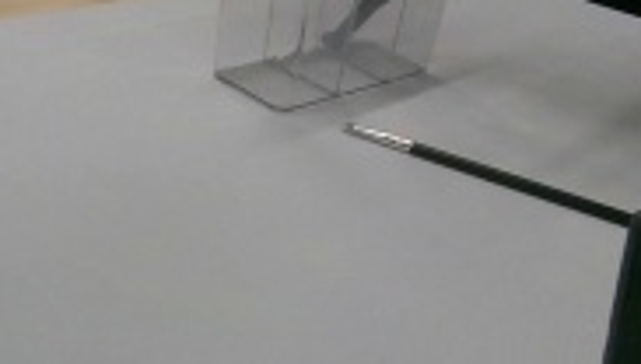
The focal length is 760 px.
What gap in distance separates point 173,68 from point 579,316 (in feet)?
0.799

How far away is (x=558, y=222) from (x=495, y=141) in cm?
7.1

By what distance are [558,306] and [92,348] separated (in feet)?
0.551

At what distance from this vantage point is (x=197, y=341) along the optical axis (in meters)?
0.236

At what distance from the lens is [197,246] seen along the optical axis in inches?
10.99

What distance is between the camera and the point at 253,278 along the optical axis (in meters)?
0.269

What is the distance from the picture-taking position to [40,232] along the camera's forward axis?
267mm

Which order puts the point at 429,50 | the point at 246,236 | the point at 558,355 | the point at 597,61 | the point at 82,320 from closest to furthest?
the point at 82,320, the point at 558,355, the point at 246,236, the point at 429,50, the point at 597,61

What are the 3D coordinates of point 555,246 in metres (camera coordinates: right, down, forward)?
(0.092, 0.026, 0.328)

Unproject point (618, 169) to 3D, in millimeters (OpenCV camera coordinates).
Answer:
(141, -6, 401)

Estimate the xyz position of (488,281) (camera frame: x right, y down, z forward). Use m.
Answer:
(0.060, 0.037, 0.297)

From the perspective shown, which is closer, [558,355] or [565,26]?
[558,355]

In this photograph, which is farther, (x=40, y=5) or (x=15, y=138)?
(x=40, y=5)

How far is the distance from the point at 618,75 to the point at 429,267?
28.5 centimetres

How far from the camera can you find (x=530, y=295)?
29.5 centimetres

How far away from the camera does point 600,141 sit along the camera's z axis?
1.405 ft

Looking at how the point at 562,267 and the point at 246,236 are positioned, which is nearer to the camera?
the point at 246,236

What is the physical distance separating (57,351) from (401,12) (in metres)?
0.276

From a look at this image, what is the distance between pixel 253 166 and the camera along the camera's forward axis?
0.339m

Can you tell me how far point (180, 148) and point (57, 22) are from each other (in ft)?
0.555

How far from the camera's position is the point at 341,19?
0.389 metres

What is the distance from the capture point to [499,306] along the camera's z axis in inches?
11.23

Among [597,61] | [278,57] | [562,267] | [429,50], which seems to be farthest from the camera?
[597,61]
